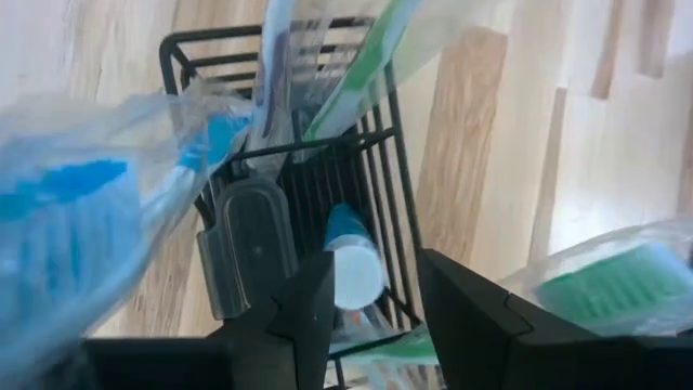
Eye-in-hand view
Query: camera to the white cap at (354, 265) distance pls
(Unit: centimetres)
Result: 11.6
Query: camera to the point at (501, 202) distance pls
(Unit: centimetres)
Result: 24.2
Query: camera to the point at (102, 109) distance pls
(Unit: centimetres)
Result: 19.5
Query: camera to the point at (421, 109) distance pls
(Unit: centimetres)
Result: 22.9
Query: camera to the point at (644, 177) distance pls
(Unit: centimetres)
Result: 26.2
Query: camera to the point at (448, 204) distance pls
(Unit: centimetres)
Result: 23.5
